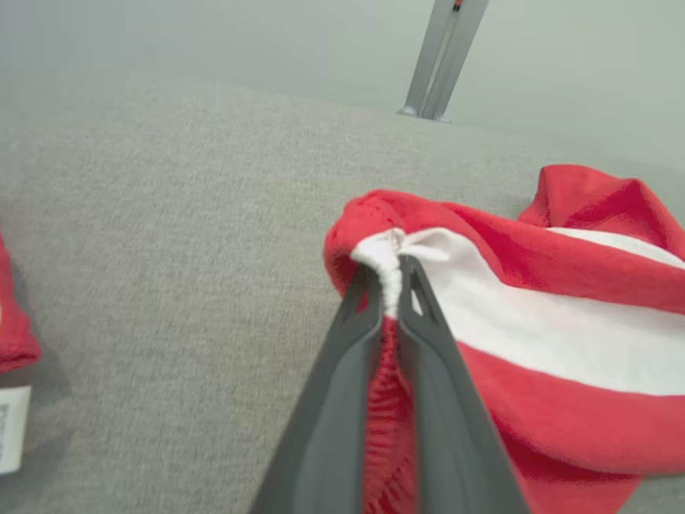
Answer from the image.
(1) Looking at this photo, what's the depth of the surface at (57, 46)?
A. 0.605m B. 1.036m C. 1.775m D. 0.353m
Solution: A
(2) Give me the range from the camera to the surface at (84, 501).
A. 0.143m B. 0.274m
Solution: A
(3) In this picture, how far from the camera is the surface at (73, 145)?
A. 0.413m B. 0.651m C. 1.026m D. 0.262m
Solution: D
